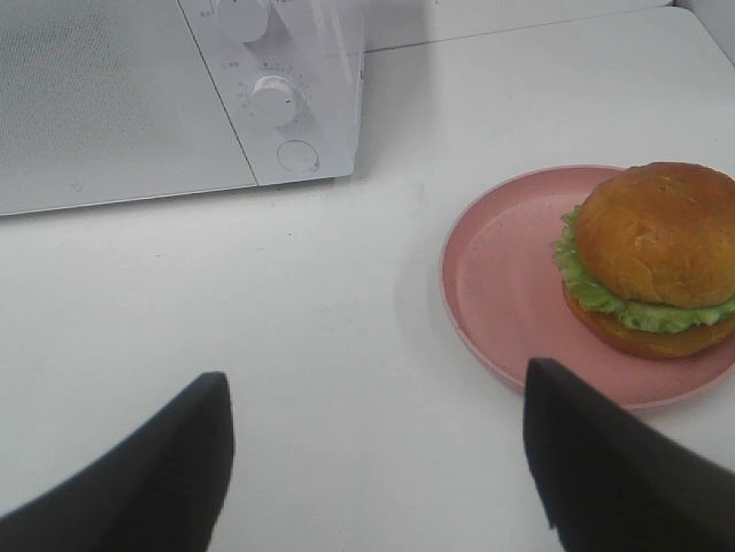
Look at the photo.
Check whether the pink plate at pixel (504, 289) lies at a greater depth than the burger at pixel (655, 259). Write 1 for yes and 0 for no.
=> 1
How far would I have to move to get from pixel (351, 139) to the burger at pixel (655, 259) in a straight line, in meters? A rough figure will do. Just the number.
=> 0.28
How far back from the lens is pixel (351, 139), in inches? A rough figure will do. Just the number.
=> 20
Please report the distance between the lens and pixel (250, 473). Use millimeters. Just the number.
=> 371
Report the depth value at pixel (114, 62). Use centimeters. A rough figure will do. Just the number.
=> 44
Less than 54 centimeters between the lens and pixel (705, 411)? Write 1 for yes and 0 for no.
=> 1
